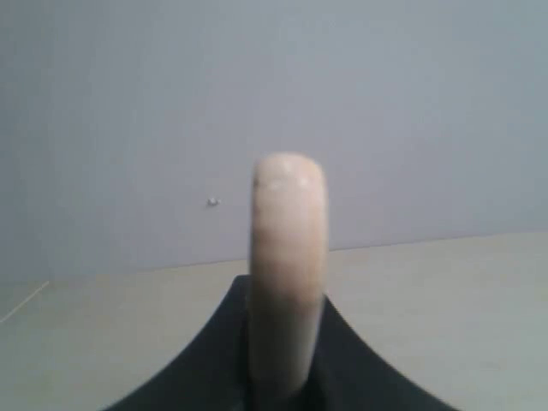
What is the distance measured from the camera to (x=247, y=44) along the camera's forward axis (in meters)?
0.57

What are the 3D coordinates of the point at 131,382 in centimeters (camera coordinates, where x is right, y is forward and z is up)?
(-19.1, 57.6, -26.2)

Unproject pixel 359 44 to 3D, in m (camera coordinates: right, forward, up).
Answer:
(0.109, 0.533, 0.181)

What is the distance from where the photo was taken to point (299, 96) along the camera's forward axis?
1.931 feet

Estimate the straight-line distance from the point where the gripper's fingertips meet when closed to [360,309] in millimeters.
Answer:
464

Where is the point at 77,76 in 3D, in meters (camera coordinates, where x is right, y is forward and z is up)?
(-0.313, 0.683, 0.180)

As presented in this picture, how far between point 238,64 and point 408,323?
0.40 metres

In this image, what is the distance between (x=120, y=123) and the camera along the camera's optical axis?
0.70 meters

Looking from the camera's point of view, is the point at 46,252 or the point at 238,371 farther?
the point at 46,252

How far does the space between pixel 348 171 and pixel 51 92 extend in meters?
0.51

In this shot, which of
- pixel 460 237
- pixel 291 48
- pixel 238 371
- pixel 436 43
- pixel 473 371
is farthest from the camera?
pixel 460 237

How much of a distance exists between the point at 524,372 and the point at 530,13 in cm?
37.4

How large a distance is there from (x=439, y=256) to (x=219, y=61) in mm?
413

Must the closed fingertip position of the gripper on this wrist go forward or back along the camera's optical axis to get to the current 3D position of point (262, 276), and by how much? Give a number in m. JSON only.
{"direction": "back", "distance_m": 0.050}

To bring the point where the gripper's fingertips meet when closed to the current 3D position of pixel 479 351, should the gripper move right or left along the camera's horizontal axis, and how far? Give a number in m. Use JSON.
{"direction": "right", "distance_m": 0.212}

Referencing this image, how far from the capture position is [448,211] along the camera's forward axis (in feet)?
1.99

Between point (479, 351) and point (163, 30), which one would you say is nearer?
point (479, 351)

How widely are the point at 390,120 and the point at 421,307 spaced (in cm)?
24.3

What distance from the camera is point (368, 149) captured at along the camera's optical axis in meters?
0.60

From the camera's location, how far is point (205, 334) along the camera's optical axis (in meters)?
0.09

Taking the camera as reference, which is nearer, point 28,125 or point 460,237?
point 460,237

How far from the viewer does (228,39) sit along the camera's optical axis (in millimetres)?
580

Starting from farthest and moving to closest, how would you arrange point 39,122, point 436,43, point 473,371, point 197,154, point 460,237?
point 39,122, point 197,154, point 460,237, point 436,43, point 473,371

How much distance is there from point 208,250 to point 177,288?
85mm

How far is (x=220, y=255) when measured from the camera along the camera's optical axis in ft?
2.56

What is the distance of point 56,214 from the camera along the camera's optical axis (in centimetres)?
85.9

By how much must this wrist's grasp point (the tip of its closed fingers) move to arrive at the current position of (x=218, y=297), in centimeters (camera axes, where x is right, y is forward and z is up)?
(-8.9, 56.7, -14.3)
